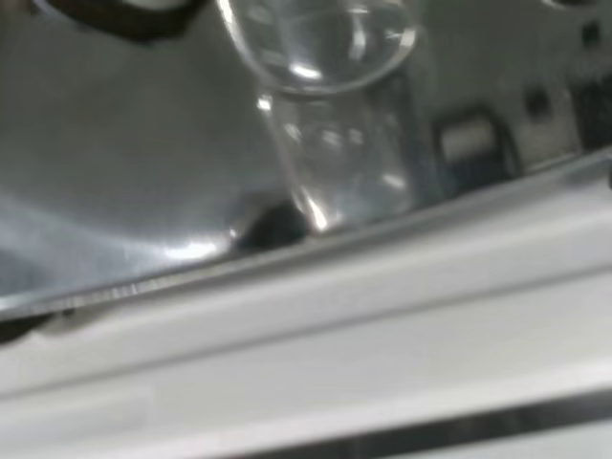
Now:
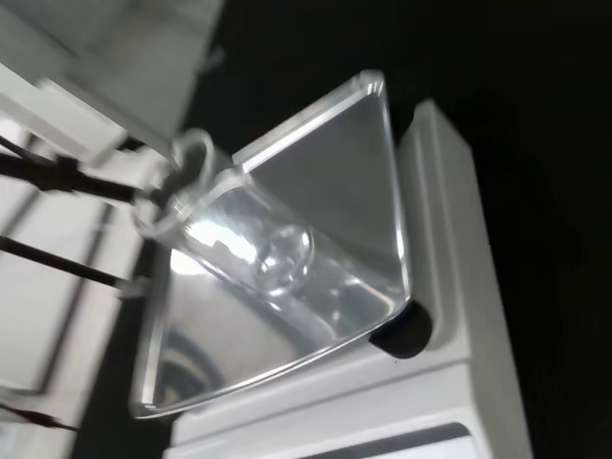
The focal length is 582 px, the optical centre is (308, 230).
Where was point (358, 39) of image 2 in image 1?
out of view
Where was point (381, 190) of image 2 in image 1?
out of view
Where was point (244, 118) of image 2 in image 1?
out of view
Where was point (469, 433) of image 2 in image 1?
out of view
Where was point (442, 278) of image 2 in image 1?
out of view
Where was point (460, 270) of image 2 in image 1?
out of view
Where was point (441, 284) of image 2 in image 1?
out of view
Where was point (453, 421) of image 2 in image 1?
out of view
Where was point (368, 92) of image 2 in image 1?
out of view
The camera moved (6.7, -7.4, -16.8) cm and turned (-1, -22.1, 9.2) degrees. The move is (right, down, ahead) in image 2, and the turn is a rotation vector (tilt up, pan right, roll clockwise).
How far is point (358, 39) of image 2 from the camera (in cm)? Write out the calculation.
Match in image 1: out of view, so can't triangulate
Depth ≈ 50.2 cm
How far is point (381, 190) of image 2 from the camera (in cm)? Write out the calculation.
Match in image 1: out of view, so can't triangulate
Depth ≈ 29.3 cm
